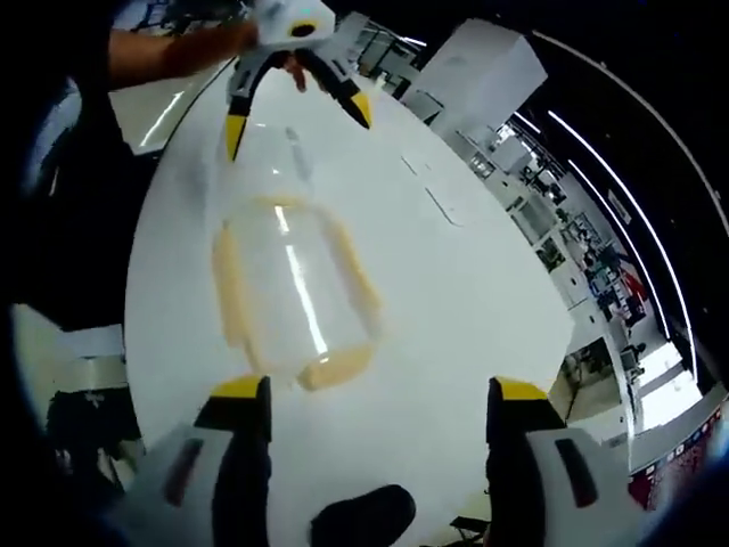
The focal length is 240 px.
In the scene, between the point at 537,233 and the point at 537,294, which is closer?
the point at 537,294

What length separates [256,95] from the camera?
460mm

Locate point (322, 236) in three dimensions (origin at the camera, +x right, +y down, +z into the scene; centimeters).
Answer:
(-6.7, -5.1, 29.7)

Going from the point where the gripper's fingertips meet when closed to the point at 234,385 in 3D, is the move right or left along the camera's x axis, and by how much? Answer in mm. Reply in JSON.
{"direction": "left", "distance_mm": 72}

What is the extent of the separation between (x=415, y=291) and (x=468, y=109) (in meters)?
3.159

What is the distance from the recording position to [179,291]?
16.8 centimetres

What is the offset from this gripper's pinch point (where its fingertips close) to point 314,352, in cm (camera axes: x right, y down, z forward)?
(-6.8, 1.5, 8.3)

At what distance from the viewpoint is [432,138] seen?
103.5 centimetres

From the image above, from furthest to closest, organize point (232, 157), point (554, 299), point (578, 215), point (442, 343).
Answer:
point (578, 215), point (554, 299), point (442, 343), point (232, 157)

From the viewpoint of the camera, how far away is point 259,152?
0.330 metres

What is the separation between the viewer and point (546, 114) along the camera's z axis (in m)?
2.897

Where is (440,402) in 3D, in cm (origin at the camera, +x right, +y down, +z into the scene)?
(7.5, 14.7, 24.7)

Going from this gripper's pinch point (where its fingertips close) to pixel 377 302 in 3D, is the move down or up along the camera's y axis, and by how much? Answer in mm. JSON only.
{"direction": "up", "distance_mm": 25}

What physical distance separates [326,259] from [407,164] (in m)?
0.459

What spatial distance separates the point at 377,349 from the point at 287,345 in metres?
0.095

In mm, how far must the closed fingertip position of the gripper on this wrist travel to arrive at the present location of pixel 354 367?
104

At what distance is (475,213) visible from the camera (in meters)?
0.665

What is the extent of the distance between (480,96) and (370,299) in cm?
328.4

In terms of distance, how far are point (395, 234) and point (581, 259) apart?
2790mm

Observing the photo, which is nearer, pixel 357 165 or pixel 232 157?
pixel 232 157

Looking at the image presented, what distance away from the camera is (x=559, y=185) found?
4105 mm

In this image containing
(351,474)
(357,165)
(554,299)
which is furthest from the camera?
(554,299)

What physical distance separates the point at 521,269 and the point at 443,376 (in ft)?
1.732

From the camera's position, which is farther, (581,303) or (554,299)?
(581,303)

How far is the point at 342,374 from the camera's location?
8.31 inches

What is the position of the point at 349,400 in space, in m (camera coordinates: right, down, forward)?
(-0.025, 0.115, 0.201)

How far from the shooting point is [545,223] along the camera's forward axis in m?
1.788
